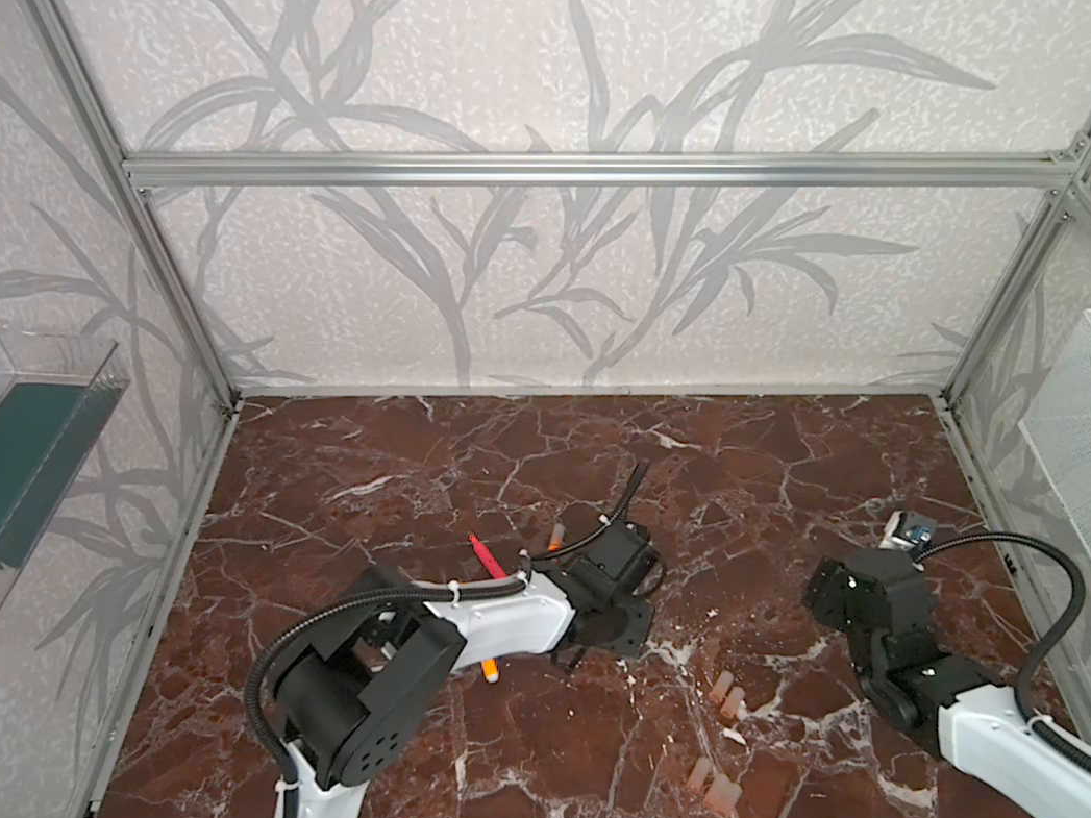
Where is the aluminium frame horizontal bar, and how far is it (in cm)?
(140, 170), 95.4 cm
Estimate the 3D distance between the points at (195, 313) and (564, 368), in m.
0.560
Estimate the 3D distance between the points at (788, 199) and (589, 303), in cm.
31.2
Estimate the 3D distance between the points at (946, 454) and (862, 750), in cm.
50.8
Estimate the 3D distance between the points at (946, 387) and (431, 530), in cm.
87.2
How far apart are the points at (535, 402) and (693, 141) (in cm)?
45.5
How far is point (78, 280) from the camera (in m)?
0.916
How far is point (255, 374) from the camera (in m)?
1.250
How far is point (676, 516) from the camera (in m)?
1.089
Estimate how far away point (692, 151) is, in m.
0.972
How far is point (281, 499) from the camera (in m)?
1.112
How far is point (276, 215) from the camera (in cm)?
103.3
